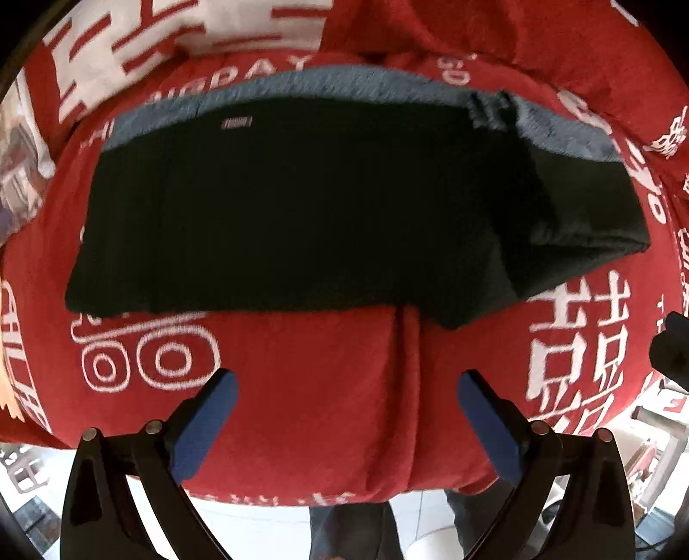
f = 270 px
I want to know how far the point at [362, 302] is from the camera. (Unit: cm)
about 16.4 centimeters

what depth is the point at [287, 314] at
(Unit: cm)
about 17.6 centimeters

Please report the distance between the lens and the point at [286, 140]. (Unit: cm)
about 15.9 centimeters

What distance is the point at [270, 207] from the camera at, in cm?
about 15.7 centimeters

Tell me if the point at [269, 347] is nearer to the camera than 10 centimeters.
nope

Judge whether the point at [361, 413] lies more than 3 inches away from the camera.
yep

